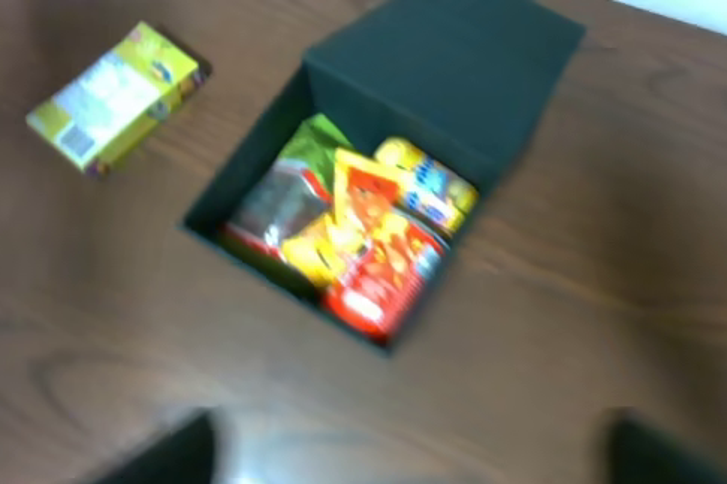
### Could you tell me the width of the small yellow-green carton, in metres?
0.077 meters

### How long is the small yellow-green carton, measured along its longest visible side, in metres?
0.152 meters

